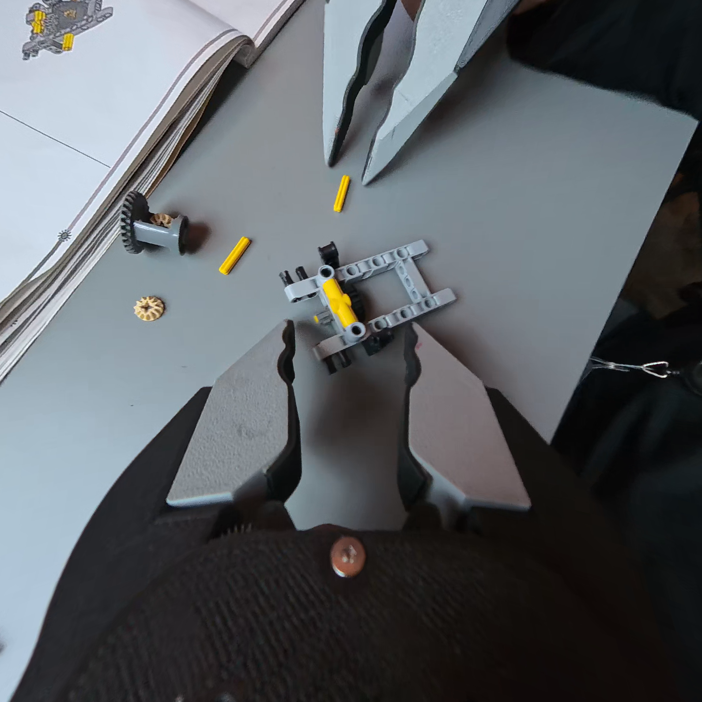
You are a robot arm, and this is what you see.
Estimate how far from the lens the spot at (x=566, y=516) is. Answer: The spot at (x=566, y=516) appears at a camera distance of 6 cm.
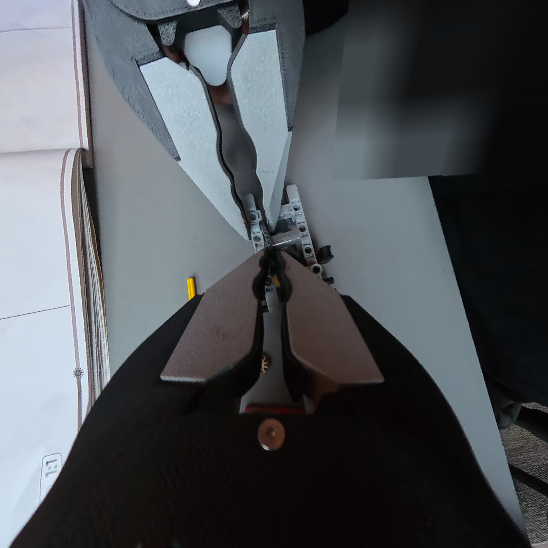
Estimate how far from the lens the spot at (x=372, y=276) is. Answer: The spot at (x=372, y=276) appears at a camera distance of 18 cm.
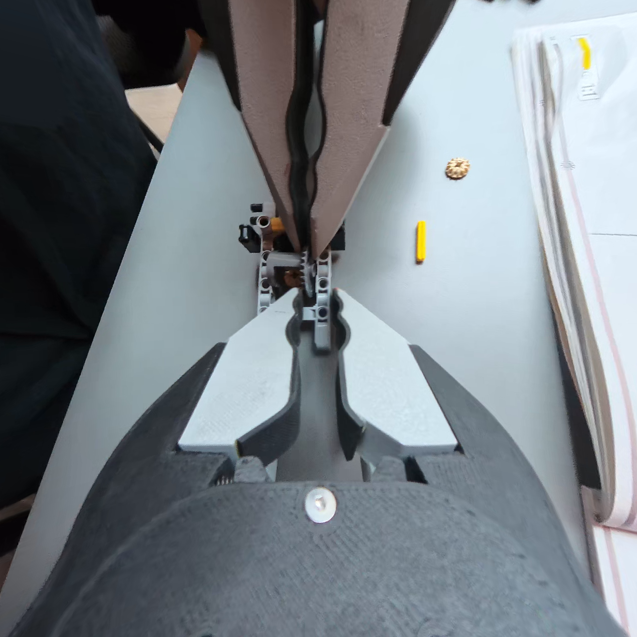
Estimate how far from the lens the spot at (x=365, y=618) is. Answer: The spot at (x=365, y=618) appears at a camera distance of 4 cm.
